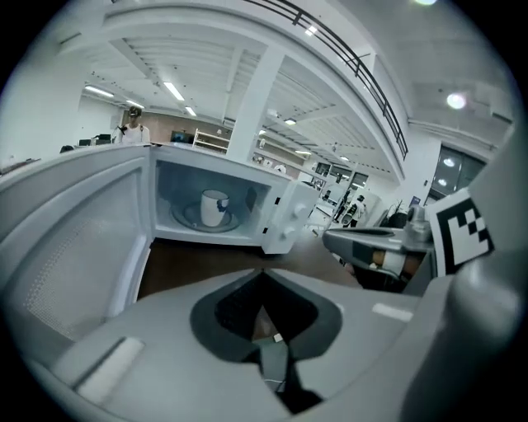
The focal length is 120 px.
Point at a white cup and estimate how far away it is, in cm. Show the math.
Location: (215, 207)
Edges: (214, 190), (214, 227)
Apparent size = 227 - 190 = 37 px
Actual size ≈ 10.5 cm
Depth = focal length × actual size / apparent size = 120 × 10.5 / 37 = 34.1 cm
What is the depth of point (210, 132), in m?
4.15
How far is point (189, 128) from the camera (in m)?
3.91
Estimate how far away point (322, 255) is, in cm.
49.6
